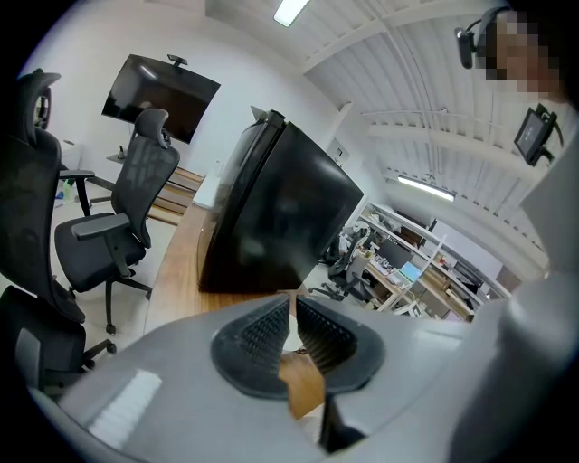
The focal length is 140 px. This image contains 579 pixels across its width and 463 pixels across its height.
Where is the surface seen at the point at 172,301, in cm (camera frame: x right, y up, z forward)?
(-30.1, -17.9, 25.6)

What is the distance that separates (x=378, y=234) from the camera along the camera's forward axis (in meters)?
3.30

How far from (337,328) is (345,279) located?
1742mm

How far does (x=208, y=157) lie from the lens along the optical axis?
57.26 inches

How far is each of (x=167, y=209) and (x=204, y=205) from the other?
131.6cm

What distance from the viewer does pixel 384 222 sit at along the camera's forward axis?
3434 millimetres

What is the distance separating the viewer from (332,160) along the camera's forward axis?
11.75 inches

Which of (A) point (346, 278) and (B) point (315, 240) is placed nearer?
(B) point (315, 240)

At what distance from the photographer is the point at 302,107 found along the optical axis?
5.197 feet

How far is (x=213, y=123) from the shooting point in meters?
1.27

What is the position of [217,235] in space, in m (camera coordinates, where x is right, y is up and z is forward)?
(-0.165, -0.011, 0.281)

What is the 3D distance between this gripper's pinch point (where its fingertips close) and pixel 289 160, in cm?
24.6

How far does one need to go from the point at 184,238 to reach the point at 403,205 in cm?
482.4

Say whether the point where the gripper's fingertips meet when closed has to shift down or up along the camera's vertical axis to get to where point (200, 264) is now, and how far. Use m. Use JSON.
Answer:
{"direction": "down", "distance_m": 0.042}

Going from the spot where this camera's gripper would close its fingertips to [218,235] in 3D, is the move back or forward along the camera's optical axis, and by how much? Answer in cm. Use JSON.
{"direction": "forward", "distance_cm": 17.1}

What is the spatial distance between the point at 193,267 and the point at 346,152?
101.74 inches

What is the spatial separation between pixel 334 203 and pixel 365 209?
11.467 ft

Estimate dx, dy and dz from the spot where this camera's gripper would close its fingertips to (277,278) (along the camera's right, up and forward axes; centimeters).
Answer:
(-5.8, -11.2, 34.1)

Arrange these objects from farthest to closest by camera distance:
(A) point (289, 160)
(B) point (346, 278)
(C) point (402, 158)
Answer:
1. (C) point (402, 158)
2. (B) point (346, 278)
3. (A) point (289, 160)

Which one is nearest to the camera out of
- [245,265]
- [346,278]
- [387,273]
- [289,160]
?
[289,160]

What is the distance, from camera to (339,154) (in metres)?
2.04

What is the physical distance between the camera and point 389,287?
153.0 centimetres

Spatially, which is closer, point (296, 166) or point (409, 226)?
point (296, 166)

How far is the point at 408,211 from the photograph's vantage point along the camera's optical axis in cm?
347.8

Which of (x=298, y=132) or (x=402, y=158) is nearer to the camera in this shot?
(x=298, y=132)

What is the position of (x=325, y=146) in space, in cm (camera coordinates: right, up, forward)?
(51.6, 131.7, 189.1)

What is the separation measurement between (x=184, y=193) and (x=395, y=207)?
212.69 inches
